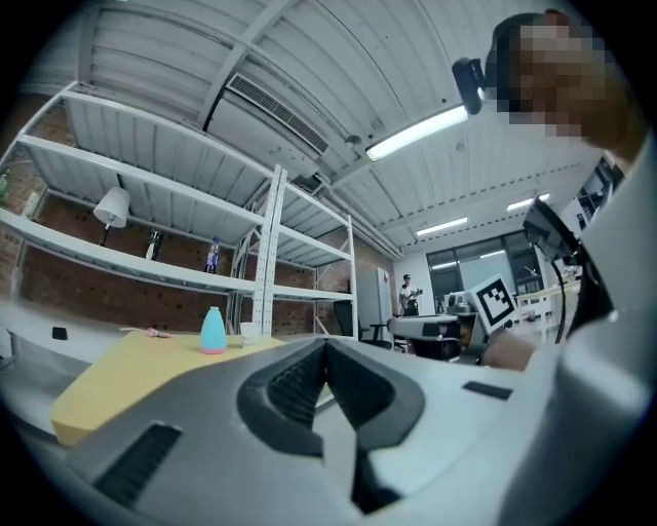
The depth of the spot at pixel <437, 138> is 1.47 m.
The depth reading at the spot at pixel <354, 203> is 2.95 m.
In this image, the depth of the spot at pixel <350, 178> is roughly 2.07 m.
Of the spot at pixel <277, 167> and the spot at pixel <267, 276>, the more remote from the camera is the spot at pixel <277, 167>.
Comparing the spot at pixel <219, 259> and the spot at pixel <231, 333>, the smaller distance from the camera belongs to the spot at pixel <231, 333>.
